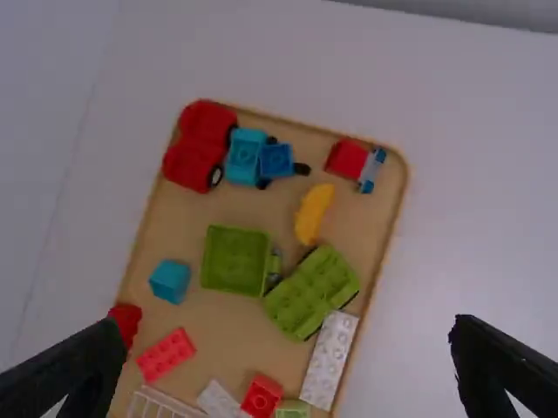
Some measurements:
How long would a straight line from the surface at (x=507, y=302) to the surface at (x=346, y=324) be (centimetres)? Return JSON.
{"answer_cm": 15.4}
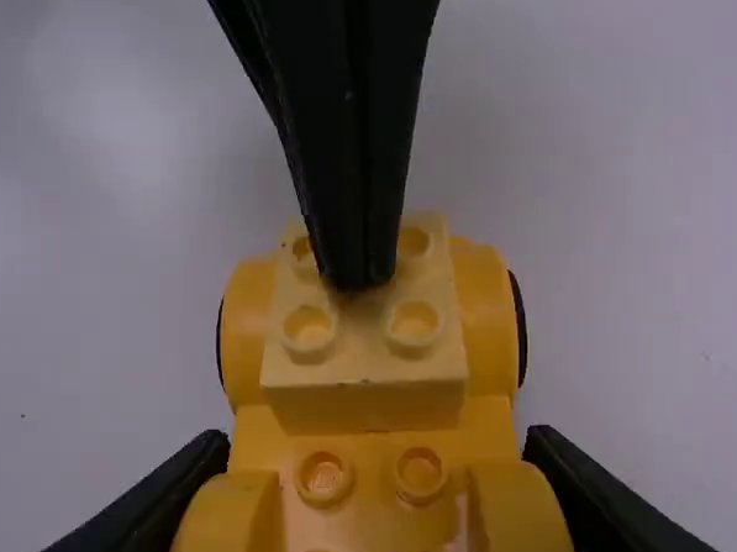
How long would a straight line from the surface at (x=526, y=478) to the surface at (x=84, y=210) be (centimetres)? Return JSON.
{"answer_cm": 15.6}
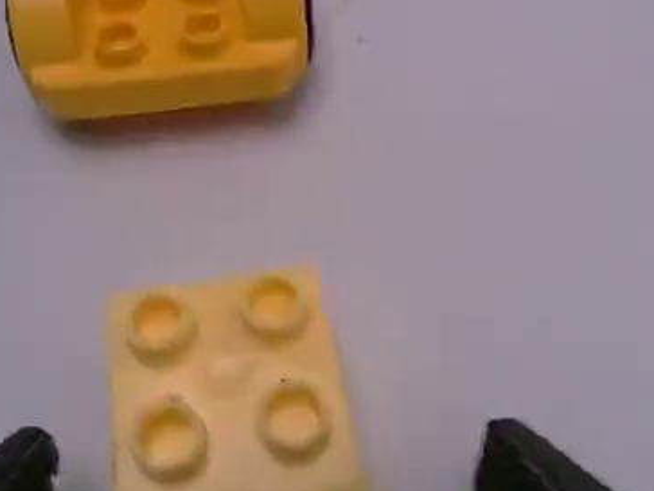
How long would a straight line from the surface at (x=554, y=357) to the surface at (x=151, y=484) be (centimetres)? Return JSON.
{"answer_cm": 6.9}
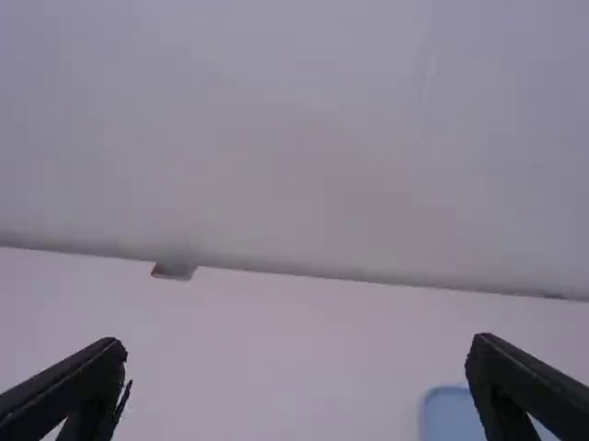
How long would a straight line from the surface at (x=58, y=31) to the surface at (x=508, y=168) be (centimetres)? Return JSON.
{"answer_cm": 54.4}
